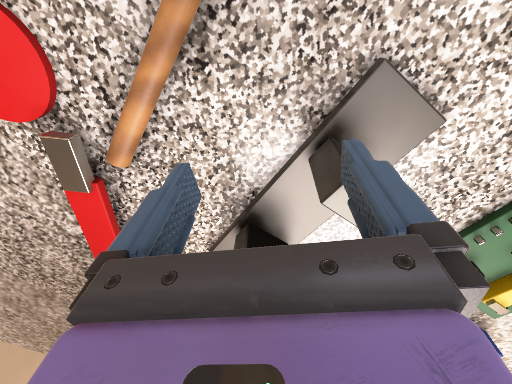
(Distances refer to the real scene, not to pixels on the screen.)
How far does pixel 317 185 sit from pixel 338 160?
0.079ft

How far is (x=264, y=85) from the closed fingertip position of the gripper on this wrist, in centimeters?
9.0

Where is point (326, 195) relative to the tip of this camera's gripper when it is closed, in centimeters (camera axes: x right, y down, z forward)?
(4.3, 1.6, 1.0)

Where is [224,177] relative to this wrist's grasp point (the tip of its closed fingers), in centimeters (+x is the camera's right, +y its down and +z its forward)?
(-4.0, -0.2, 10.1)

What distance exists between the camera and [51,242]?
331 mm

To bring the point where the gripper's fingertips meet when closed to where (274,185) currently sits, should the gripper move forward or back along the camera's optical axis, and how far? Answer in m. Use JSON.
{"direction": "forward", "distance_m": 0.089}

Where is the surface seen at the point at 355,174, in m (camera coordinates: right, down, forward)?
(0.047, -0.008, 0.110)

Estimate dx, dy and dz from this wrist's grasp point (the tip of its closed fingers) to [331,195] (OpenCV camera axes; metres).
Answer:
(0.046, 0.016, 0.008)

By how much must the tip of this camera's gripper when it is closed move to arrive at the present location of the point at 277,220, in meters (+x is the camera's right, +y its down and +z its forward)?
(0.019, 0.046, 0.115)

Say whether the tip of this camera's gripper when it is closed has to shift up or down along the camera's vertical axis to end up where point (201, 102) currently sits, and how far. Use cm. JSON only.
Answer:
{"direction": "up", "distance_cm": 6.7}

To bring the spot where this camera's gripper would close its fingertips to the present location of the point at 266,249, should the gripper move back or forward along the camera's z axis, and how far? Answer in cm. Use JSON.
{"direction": "back", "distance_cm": 8.5}

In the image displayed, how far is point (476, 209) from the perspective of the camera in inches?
10.17

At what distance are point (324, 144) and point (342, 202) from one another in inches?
2.61

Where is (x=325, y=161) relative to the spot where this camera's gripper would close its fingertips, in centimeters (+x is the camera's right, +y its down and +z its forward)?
(5.0, -1.1, 3.7)

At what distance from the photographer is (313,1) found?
0.547 feet

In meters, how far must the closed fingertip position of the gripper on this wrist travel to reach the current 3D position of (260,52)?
0.103

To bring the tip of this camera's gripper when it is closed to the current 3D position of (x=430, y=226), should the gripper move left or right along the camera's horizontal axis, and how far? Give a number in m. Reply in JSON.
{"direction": "right", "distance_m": 0.049}

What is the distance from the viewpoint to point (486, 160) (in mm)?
226

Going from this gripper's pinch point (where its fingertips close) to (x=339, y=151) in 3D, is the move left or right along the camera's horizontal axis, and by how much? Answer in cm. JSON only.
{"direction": "right", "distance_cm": 5.8}

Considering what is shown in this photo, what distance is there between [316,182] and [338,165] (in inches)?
0.88
